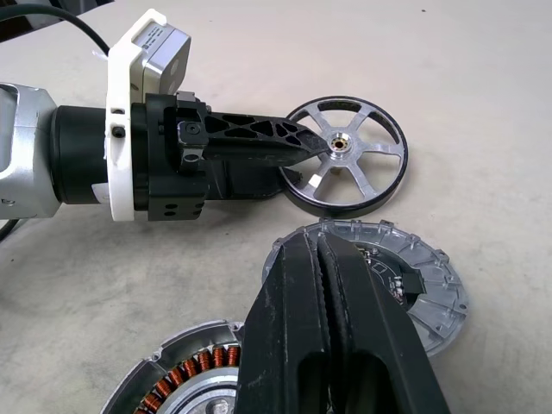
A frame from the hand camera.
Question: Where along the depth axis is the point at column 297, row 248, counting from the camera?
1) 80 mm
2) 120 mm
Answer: 1

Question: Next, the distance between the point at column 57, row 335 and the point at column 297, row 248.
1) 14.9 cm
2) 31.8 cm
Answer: 1

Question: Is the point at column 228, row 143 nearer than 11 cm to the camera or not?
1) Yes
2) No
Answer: 2

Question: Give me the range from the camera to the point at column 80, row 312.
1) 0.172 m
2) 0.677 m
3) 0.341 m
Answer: 1

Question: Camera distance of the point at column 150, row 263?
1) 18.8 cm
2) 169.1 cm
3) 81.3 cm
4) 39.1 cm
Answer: 1

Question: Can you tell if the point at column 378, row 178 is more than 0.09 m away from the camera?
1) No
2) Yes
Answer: 2

